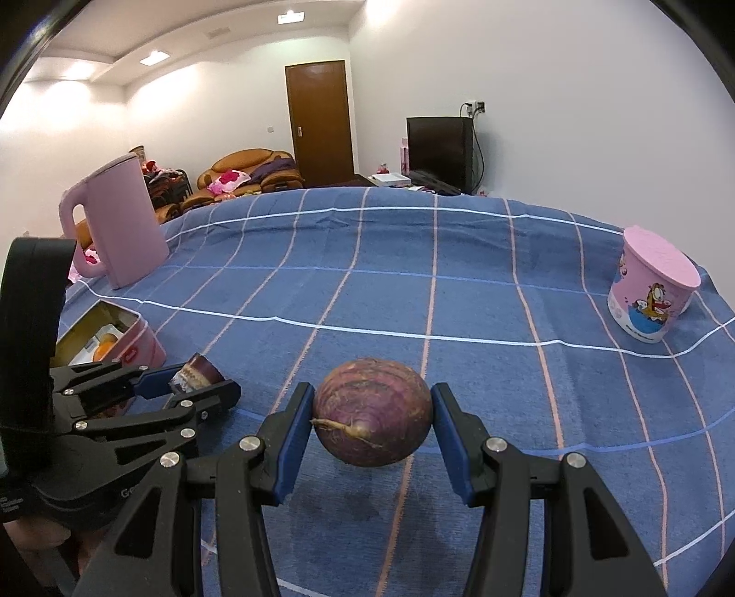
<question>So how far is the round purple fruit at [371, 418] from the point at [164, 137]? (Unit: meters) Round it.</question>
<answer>Approximately 4.85 metres.</answer>
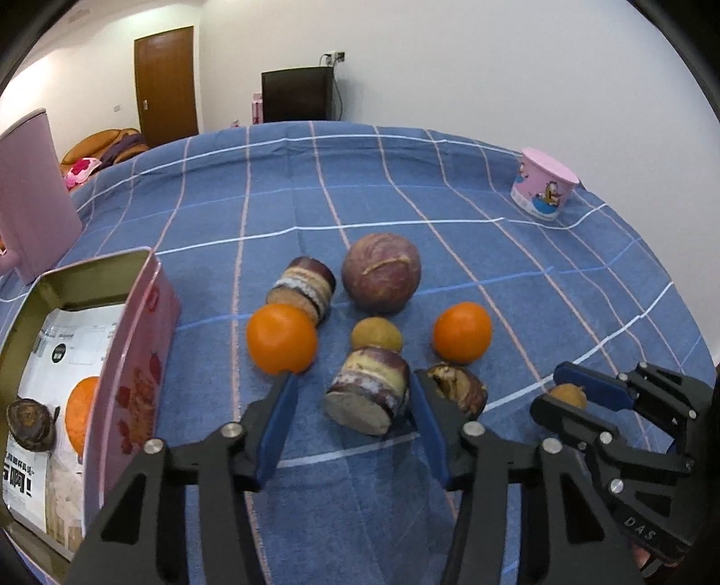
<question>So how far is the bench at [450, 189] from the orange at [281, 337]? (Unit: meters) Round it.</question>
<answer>Approximately 0.32 metres.</answer>
